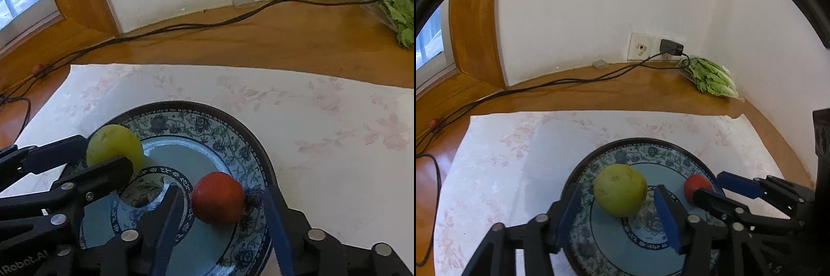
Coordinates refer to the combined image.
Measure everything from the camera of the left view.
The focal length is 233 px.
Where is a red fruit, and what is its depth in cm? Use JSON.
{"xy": [219, 198], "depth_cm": 12.4}
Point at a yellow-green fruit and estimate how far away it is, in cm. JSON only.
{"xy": [113, 144], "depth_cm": 14.3}
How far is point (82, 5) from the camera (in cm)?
30.7
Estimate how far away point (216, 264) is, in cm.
12.2
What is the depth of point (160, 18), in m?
0.381
